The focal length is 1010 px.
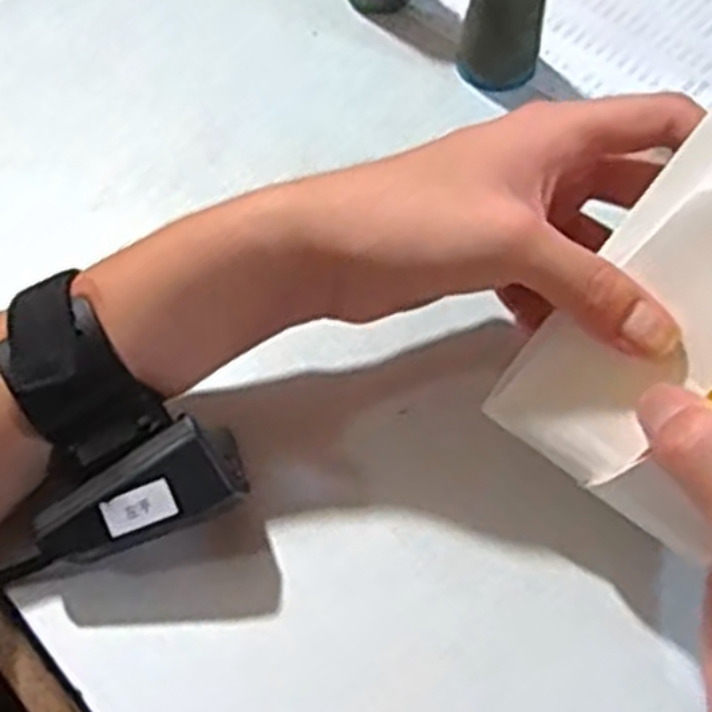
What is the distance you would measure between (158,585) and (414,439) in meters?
0.11

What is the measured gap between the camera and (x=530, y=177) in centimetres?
32.2

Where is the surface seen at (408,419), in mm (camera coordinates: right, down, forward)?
(20, 24, 397)

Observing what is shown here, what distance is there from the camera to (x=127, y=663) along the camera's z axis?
34.6 cm

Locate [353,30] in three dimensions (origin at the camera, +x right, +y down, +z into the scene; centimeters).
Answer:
(-0.1, -16.5, 49.9)

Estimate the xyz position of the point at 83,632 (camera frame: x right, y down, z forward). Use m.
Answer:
(-0.094, 0.094, 0.351)

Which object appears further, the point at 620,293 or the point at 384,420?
the point at 384,420

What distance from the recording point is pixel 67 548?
33.4 cm

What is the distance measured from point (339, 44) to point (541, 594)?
0.28 meters

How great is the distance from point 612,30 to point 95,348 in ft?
1.07

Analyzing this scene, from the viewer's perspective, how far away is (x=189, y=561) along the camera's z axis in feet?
1.19

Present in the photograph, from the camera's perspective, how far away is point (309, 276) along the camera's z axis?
321 millimetres

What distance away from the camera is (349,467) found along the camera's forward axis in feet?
1.27

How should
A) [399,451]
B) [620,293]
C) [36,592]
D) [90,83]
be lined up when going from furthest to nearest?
[90,83]
[399,451]
[36,592]
[620,293]

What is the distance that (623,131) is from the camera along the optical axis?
1.069 ft

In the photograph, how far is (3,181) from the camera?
44.5 cm

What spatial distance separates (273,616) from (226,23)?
0.29 metres

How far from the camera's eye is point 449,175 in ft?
1.04

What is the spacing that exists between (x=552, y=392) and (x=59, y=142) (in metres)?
0.26

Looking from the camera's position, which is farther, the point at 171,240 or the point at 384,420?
the point at 384,420

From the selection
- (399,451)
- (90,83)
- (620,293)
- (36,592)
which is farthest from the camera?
(90,83)

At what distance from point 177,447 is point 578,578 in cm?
14.7
